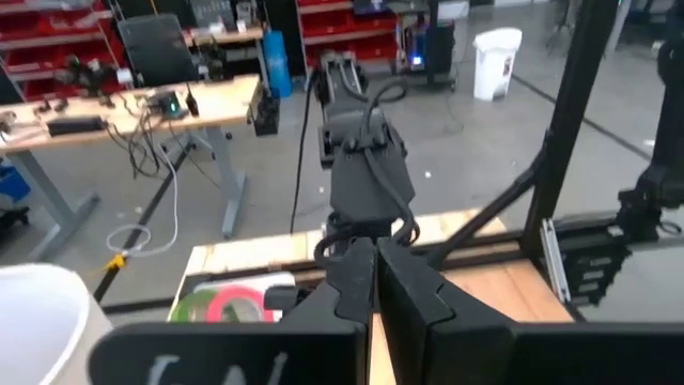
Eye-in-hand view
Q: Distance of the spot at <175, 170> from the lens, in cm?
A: Around 308.4 cm.
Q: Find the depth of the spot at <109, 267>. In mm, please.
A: Around 2113 mm.
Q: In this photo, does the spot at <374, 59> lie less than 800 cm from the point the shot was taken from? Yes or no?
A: Yes.
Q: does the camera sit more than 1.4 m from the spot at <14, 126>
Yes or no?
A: Yes.
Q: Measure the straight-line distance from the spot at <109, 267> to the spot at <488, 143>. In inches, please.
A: Around 117.4 in.
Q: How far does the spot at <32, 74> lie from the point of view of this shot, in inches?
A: Around 136.5 in.
